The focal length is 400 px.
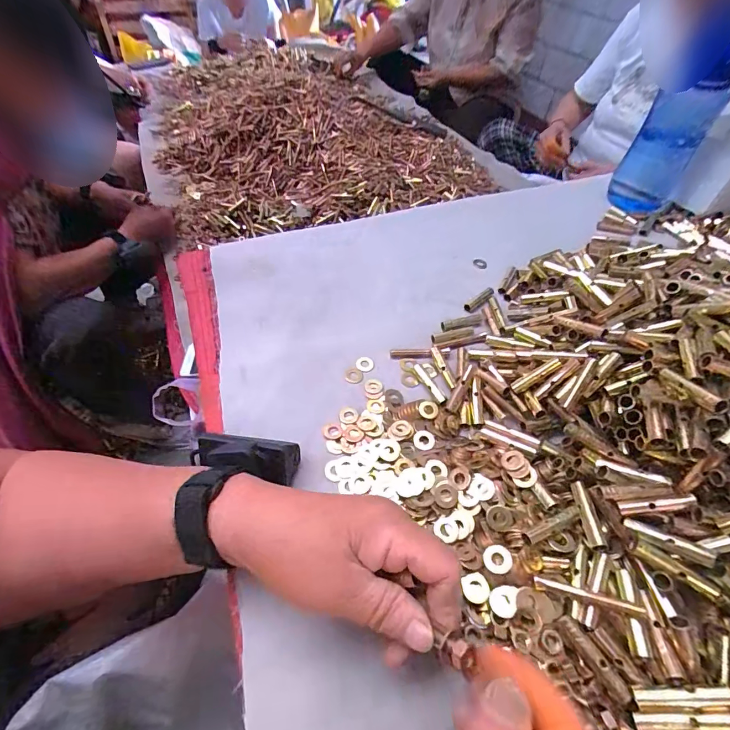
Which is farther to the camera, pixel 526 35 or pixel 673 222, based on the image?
pixel 526 35

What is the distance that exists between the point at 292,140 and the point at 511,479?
0.962 meters

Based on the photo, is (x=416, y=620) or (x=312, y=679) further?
(x=312, y=679)

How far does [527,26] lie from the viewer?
1438mm

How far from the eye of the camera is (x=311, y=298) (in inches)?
16.22

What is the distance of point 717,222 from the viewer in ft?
1.727

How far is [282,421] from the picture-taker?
32.9cm

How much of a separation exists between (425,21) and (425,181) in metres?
1.633

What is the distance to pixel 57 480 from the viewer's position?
0.862 ft

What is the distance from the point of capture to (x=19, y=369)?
67.3 centimetres

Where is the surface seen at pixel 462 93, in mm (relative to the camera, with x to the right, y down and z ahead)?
(402, -1127, 1650)

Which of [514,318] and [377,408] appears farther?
[514,318]

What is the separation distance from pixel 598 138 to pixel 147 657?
4.937 feet

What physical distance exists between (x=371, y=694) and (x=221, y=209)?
34.22 inches

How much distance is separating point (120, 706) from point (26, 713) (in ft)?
0.206

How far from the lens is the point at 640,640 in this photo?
0.214 m

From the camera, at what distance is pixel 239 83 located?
1.251 m

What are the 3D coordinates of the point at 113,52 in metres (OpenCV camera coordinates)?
(-1.328, -1.653, 2.104)

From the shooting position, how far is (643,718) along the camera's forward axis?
0.204 metres

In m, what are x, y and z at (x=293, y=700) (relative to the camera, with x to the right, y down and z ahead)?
(-0.040, 0.187, 0.222)

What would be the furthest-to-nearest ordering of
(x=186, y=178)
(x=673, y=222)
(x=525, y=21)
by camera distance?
(x=525, y=21) > (x=186, y=178) > (x=673, y=222)

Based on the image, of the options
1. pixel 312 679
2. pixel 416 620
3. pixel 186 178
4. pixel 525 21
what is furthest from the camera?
pixel 525 21

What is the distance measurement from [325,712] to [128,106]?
1489 mm
